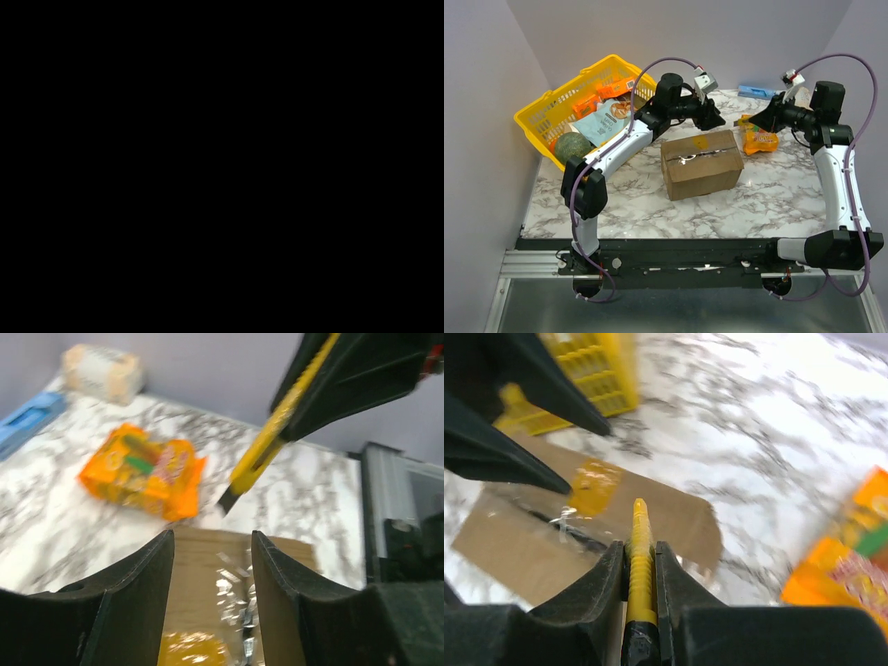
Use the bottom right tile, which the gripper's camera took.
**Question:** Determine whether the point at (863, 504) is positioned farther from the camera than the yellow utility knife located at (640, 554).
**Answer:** yes

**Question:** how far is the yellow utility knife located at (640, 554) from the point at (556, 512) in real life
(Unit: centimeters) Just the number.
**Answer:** 22.4

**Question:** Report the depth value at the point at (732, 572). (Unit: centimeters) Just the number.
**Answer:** 44.2

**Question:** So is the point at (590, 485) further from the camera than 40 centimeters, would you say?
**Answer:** no

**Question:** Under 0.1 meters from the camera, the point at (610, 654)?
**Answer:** yes

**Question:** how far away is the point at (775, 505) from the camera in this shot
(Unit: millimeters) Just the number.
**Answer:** 459

